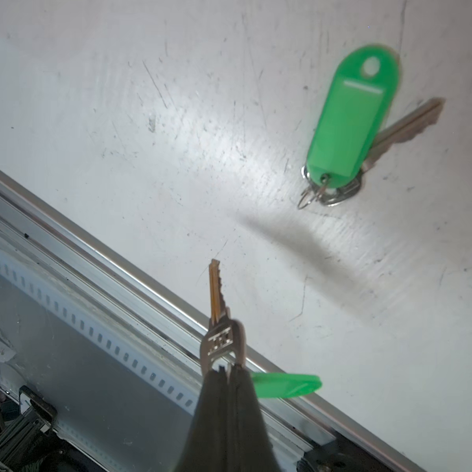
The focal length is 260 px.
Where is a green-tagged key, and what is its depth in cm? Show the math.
Location: (365, 81)
Edges: (324, 105), (379, 127)
Size in the image = sqrt((379 - 324)^2 + (127 - 105)^2) = 59 px
Actual size: about 2.2 cm
Depth = focal length * actual size / size in the image = 260 * 2.2 / 59 = 9.7 cm
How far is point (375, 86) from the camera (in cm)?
9.7
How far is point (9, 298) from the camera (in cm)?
30.9
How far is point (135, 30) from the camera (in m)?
0.121
